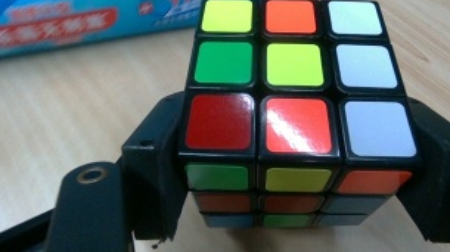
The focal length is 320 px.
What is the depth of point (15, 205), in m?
0.125
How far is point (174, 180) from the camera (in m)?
0.068
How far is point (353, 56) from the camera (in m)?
0.076
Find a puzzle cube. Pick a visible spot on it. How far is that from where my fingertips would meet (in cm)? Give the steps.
Where the fingertips would meet: pixel (280, 118), depth: about 11.2 cm
Puzzle cube: pixel (295, 108), depth: about 6.9 cm
Ahead = object depth - fingertip depth = 6.9 - 11.2 = -4.3 cm
Right of the fingertips: about 0.0 cm
Down from the fingertips: about -0.5 cm
Straight-line distance = sqrt(ahead^2 + right^2 + down^2) = sqrt((-4.3)^2 + 0.0^2 + (-0.5)^2) = 4.3 cm
